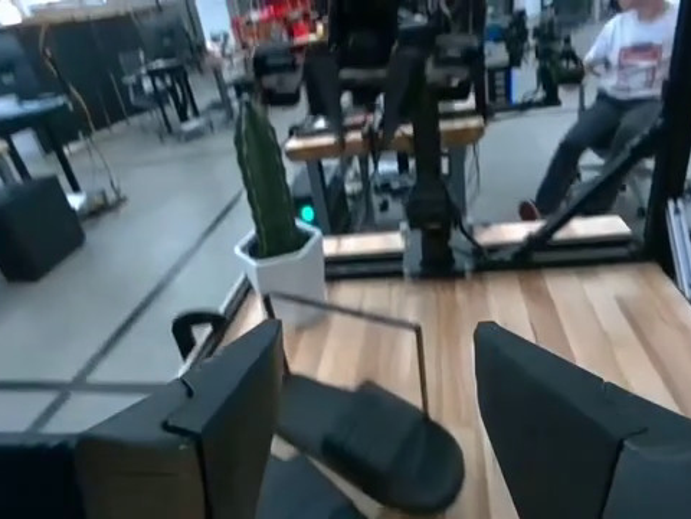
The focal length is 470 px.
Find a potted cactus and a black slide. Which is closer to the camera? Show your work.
Potted cactus: at (279, 251), depth ≈ 76.1 cm
Black slide: at (357, 430), depth ≈ 45.8 cm
Comparison: 45.8 < 76.1
Answer: black slide
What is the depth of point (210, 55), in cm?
567.8
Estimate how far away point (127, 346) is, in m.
2.389
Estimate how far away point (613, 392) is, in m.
0.071
